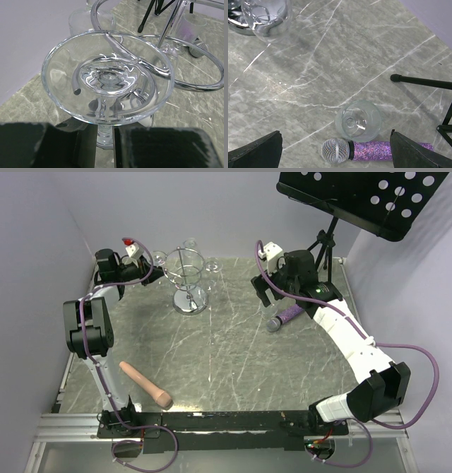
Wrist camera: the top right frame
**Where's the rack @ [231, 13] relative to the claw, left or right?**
left

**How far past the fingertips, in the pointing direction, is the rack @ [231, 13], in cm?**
30.1

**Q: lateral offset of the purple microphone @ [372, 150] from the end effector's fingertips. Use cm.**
right by 6.4

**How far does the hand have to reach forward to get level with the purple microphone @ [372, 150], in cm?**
9.9

